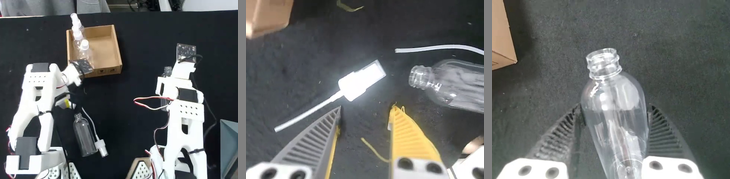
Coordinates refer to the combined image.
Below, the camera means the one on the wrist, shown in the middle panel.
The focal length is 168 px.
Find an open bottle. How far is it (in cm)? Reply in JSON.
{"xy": [454, 87], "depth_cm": 15.8}
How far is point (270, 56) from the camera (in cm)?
17.5
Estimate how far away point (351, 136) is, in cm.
20.4
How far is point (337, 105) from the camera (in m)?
0.19
